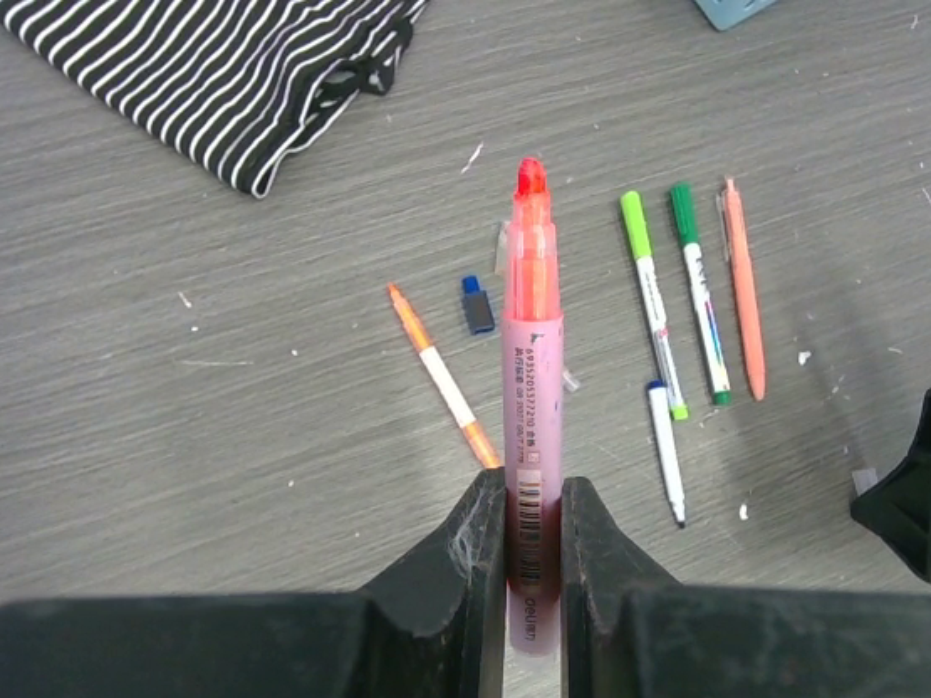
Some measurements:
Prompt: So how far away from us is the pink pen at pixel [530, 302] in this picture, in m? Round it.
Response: About 0.11 m.

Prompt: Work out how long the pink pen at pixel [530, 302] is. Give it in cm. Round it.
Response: About 9 cm, I think.

